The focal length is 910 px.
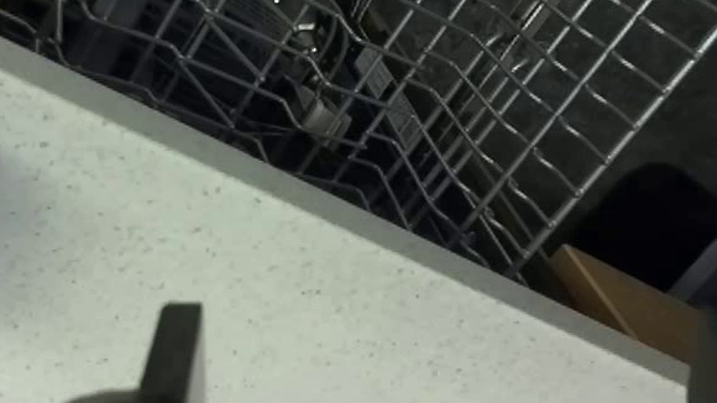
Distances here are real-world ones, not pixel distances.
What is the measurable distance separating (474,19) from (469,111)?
0.07 m

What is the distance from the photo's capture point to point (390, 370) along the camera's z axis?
399 mm

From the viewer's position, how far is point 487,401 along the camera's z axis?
422mm

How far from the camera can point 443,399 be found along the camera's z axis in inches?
16.34

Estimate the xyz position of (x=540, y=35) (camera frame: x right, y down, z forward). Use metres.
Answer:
(0.134, -0.124, 0.699)

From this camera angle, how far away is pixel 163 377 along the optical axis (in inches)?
4.99

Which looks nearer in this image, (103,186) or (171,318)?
(171,318)

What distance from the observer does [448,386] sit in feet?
1.35

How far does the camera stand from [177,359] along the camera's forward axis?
13.1 cm

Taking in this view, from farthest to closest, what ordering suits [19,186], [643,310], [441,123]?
[441,123] → [643,310] → [19,186]

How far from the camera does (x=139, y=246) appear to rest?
1.108 feet

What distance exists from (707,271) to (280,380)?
101.0 cm

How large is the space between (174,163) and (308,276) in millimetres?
75

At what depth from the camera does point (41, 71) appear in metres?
0.31

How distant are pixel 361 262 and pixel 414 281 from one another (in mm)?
26

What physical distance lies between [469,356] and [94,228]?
175mm

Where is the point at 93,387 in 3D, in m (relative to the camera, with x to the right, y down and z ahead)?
(-0.111, 0.078, 0.368)

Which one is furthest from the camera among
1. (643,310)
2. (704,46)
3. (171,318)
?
(643,310)

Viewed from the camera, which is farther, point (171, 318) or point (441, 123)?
point (441, 123)

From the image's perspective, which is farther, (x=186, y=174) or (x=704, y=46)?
(x=704, y=46)

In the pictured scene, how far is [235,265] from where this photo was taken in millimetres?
352

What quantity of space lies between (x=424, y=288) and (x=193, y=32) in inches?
12.44

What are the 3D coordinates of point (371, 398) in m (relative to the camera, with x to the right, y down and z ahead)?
(0.005, 0.088, 0.405)
